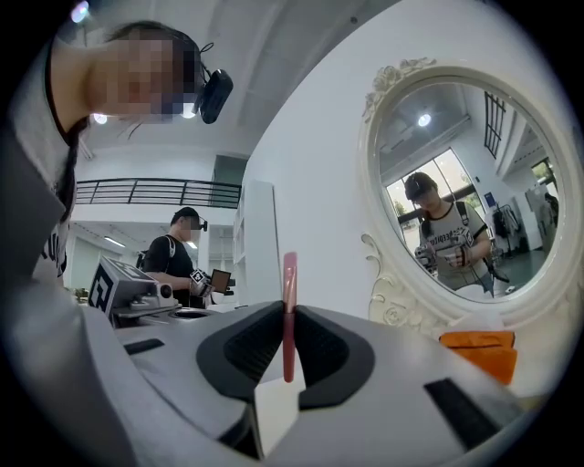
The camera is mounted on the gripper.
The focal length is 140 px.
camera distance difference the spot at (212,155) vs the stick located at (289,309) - 11.8ft.
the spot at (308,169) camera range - 2.2ft.
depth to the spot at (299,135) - 2.6ft.
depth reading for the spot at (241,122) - 10.9ft.
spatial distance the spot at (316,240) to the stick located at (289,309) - 1.7ft.
